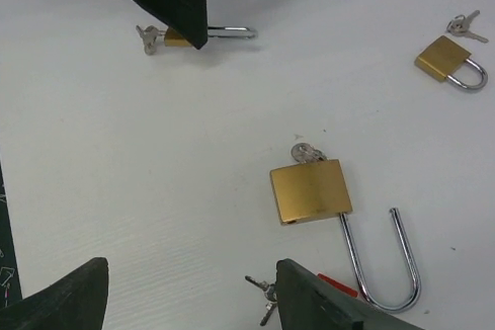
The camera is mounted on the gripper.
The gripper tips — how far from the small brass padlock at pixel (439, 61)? About 336 mm
